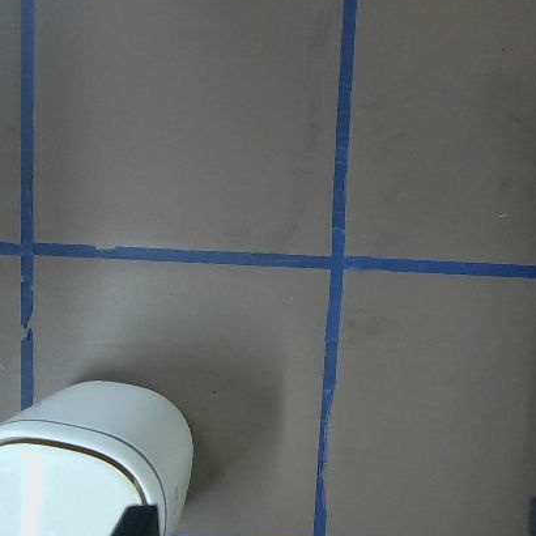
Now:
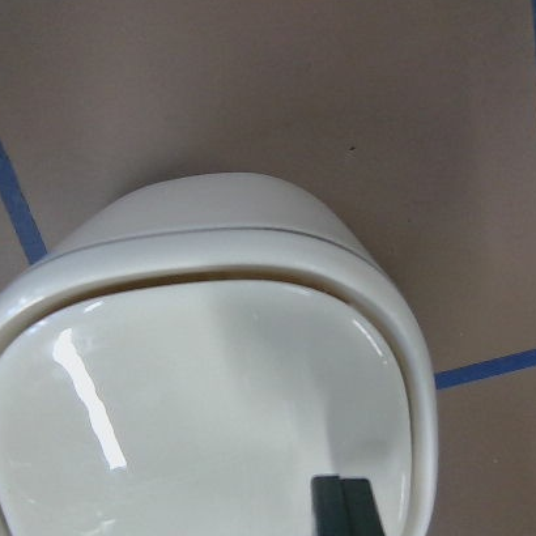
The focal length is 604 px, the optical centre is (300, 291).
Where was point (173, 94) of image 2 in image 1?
[127, 337]
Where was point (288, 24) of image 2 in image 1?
[196, 322]
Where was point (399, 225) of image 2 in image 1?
[229, 441]
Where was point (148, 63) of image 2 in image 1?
[120, 319]
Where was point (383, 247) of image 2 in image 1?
[218, 451]
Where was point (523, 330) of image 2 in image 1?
[291, 528]
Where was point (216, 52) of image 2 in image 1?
[155, 324]
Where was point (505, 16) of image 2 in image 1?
[309, 351]
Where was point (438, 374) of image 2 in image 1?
out of view
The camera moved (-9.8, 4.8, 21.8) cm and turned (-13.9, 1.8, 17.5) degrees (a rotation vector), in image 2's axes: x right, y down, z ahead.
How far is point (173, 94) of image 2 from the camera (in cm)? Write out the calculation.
In image 1: (127, 337)
Lens distortion: small
Corrected for the turn = (127, 337) rotated by (13.9, -1.8, -17.5) degrees = (106, 245)
Shift in y = 245 − 94 = 151 px
Pixels from centre = 245 − 291 = -46 px
Depth = (focal length × move down − pixels from centre × move ahead) / shift = (604 × 4.8 − (-46) × 21.8) / 151 = (2899.2 − (-1002.8)) / 151 = 3902 / 151 = 25.8 cm
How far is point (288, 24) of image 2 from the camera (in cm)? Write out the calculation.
In image 1: (196, 322)
Lens distortion: small
Corrected for the turn = (196, 322) rotated by (13.9, -1.8, -17.5) degrees = (167, 210)
Shift in y = 210 − 24 = 186 px
Pixels from centre = 210 − 291 = -81 px
Depth = (focal length × move down − pixels from centre × move ahead) / shift = (604 × 4.8 − (-81) × 21.8) / 186 = (2899.2 − (-1765.8)) / 186 = 4665 / 186 = 25.1 cm
